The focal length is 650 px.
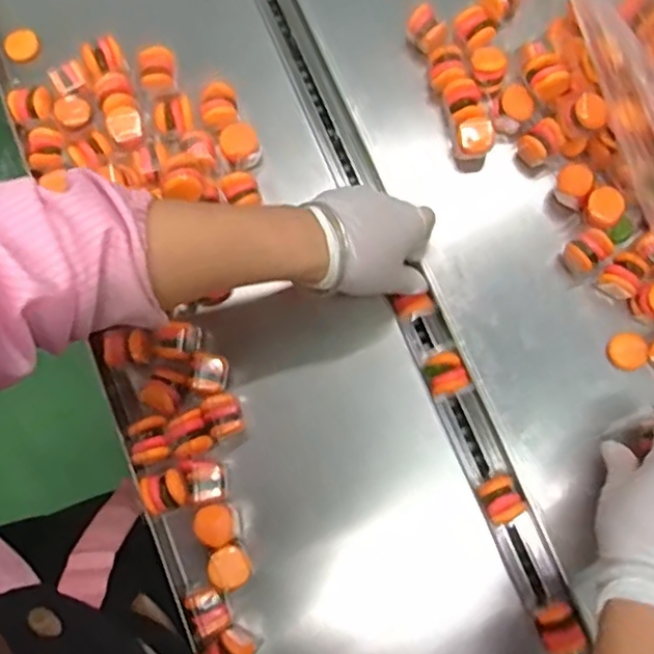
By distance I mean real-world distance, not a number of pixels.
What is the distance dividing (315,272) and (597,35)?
11.00 inches

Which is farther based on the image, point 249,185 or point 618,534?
point 249,185

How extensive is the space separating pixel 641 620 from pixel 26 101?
58.1 centimetres

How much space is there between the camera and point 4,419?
142.0 centimetres

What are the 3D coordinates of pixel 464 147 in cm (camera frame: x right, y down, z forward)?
(11.1, -14.5, 51.6)

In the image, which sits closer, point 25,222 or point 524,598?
point 25,222

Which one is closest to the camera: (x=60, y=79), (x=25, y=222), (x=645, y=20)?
(x=25, y=222)

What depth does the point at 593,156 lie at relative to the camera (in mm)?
519

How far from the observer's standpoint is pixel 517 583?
20.14 inches

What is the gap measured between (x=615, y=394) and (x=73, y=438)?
3.950 ft

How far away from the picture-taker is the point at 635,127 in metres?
0.465

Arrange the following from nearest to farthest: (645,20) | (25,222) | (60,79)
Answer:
(25,222)
(645,20)
(60,79)

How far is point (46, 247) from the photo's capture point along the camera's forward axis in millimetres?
353

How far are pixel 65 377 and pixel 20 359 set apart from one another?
3.771 ft

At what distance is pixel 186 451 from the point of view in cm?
49.1

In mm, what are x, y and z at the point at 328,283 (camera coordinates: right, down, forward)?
(1, -28, 425)

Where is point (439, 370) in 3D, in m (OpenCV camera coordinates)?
(0.088, 0.034, 0.504)

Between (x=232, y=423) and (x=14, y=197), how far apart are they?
21.7 centimetres

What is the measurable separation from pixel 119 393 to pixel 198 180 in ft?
0.614

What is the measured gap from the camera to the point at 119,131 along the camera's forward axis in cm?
52.9

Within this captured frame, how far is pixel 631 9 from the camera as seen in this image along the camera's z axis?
18.59 inches

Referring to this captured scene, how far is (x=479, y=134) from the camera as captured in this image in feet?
1.675
